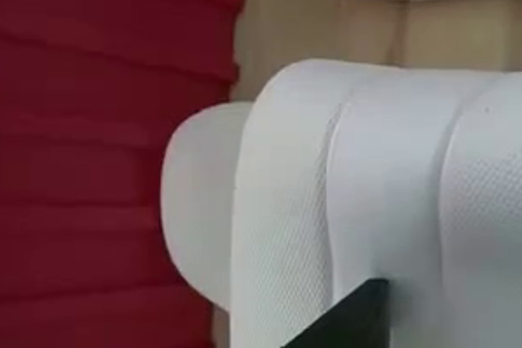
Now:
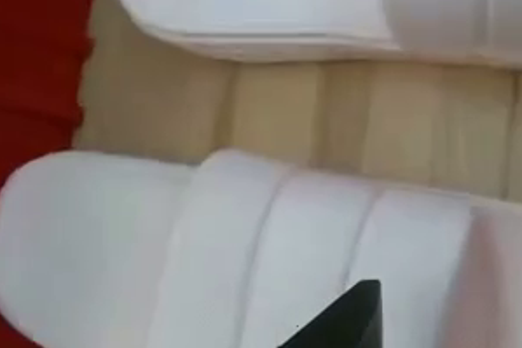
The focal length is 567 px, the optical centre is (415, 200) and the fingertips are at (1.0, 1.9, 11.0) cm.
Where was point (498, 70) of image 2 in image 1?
out of view
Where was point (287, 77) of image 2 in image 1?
[468, 10]
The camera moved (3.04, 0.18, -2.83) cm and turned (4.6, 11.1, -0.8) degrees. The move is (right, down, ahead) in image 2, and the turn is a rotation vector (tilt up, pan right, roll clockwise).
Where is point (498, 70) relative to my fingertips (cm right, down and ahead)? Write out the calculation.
Same point in image 1: out of view, so can't triangulate
Depth by eye: about 17.4 cm
Right of the camera = (x - centre x) * depth / focal length = (498 - 415) * 17.4 / 567 = 2.5 cm
Down from the camera = (y - centre y) * depth / focal length = (70 - 200) * 17.4 / 567 = -4.0 cm
Offset = (right, down, depth) - fingertips = (2.5, -4.0, 17.4) - (1.0, 1.9, 11.0) = (1.5, -5.9, 6.4) cm
Between the fingers? no
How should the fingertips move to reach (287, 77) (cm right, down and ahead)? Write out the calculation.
Same point in image 1: (468, 10)
Lens distortion: small
Corrected for the turn = (468, 10) rotated by (-4.6, -11.1, 0.8) degrees = (360, 59)
Parallax in x = 360 - 287 = 73 px
Pixels from centre = 360 - 415 = -55 px
Depth = (focal length * move right - pixels from centre * move ahead) / parallax = (567 * 3.04 - (-55) * (-2.83)) / 73 = (1723.68 - 155.65) / 73 = 1568.03 / 73 = 21.5 cm
Right of the camera = (x - centre x) * depth / focal length = (287 - 415) * 21.5 / 567 = -4.9 cm
Down from the camera = (y - centre y) * depth / focal length = (77 - 200) * 21.5 / 567 = -4.7 cm
Offset = (right, down, depth) - fingertips = (-4.9, -4.7, 21.5) - (1.0, 1.9, 11.0) = (-5.9, -6.6, 10.5) cm
Between the fingers? no
